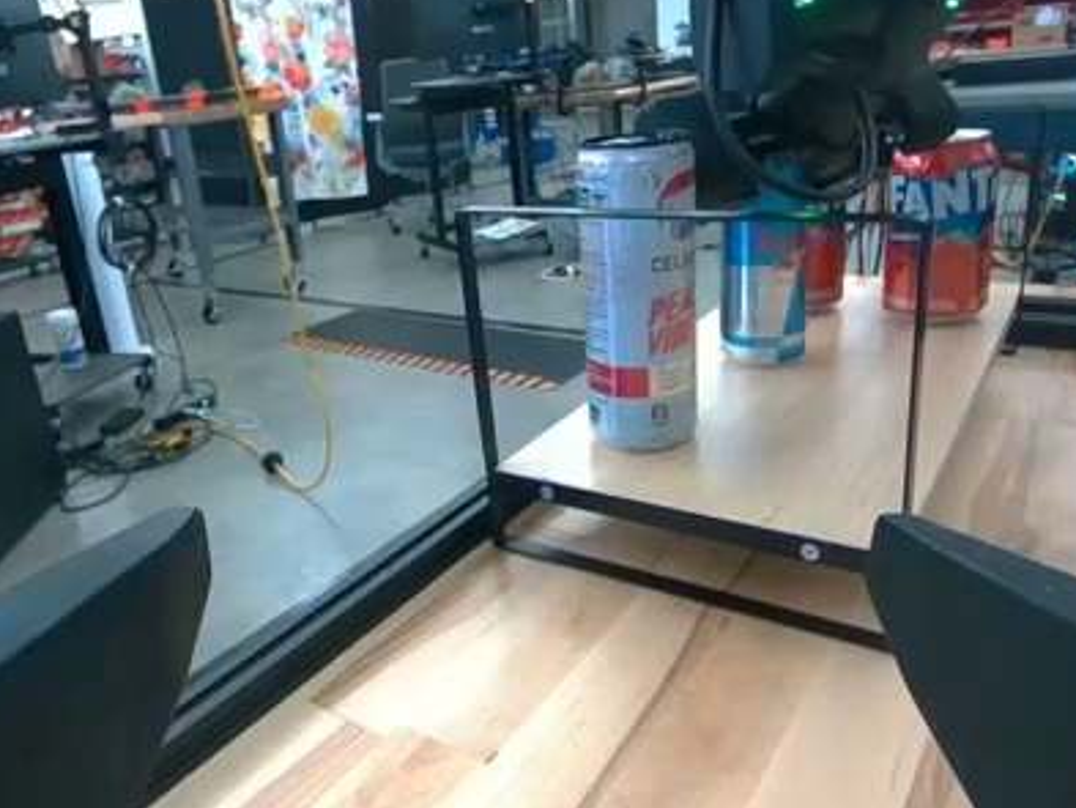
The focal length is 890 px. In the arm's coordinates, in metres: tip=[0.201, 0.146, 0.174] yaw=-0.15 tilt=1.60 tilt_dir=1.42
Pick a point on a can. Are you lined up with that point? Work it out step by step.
Can: pixel (633, 168)
Going straight down, the gripper lands: below the picture
Gap right in the picture ≈ 0.070 m
Gap up in the picture ≈ 0.325 m
Picture right, in the arm's axes = (cos(yaw), sin(yaw)) = (cos(-0.15), sin(-0.15)) = (0.989, -0.149)
Picture up, in the arm's axes = (-sin(yaw), cos(yaw)) = (0.149, 0.989)
Move = gap right * picture right + gap up * picture up = 0.070 * (0.989, -0.149) + 0.325 * (0.149, 0.989) = (0.118, 0.311) m
Target = tip + move = (0.201, 0.146) + (0.118, 0.311) = (0.319, 0.457) m
Length of the move = sqrt(0.118^2 + 0.311^2) = 0.333 m
Lined up (within 0.02 m)? 0.333 >= 0.02, so no
